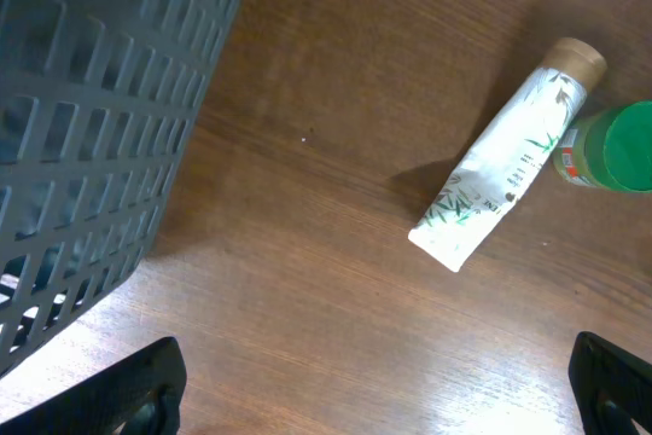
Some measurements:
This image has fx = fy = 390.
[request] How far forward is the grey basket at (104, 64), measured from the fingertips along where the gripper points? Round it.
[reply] 0.12 meters from the fingertips.
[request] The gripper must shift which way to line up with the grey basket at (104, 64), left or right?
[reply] Should be left.
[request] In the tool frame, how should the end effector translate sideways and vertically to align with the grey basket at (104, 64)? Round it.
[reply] It's 0.13 meters to the left and 0.06 meters up.
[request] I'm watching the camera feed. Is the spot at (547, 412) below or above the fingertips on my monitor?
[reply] In the shot, the spot at (547, 412) is below the fingertips.
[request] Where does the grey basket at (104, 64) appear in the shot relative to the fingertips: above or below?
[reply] In the shot, the grey basket at (104, 64) is above the fingertips.
